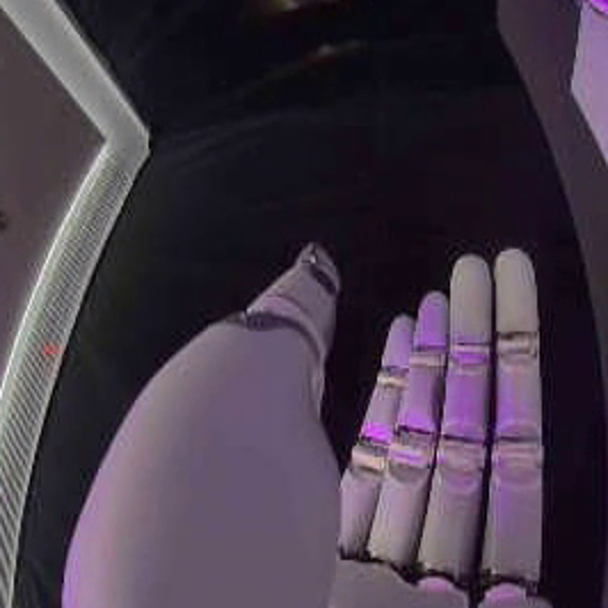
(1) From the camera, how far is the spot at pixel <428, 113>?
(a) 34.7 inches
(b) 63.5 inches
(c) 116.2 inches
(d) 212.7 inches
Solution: a
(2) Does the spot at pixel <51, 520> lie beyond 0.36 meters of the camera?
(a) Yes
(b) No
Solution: a
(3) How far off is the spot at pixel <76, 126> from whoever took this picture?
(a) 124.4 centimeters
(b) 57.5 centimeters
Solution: a
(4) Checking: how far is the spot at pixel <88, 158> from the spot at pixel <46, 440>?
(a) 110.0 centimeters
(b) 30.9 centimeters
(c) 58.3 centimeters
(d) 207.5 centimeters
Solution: a
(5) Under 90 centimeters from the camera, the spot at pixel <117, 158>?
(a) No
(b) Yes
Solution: a
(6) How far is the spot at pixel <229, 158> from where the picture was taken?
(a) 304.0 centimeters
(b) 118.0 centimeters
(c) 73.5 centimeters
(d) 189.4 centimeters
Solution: b
